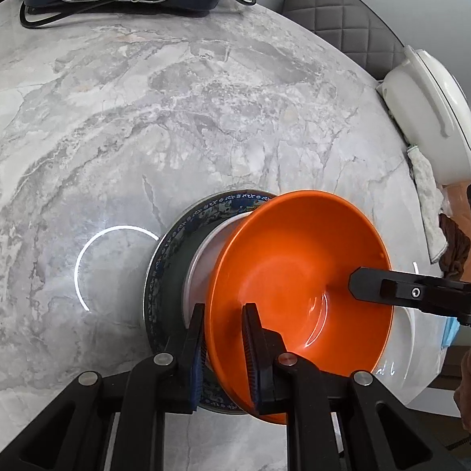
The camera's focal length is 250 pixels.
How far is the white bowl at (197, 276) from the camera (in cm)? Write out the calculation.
True size ≈ 6.0 cm
Opposite edges: (182, 312), (230, 217)
Size in the image = √((230 − 182)² + (312 − 217)²) = 106 px
Distance from the camera = focal length × true size / size in the image = 250 × 6.0 / 106 = 14.2 cm
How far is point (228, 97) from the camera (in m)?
0.232
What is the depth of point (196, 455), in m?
0.165
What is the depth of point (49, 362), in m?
0.134
